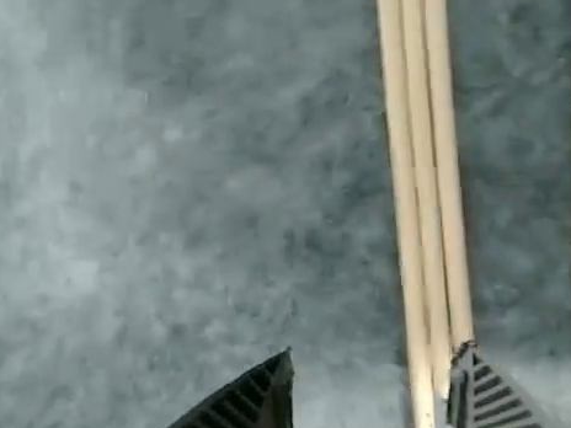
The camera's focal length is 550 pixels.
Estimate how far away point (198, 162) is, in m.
0.156
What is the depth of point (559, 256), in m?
0.150
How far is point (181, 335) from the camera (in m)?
0.166
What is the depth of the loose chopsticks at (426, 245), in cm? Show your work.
Actual size ≈ 1.7 cm
Edge pixels: (399, 248), (464, 243)
Size in the image = √((464 - 399)² + (248 - 243)²) = 65 px
Distance = focal length · actual size / size in the image = 550 · 1.7 / 65 = 14.4 cm
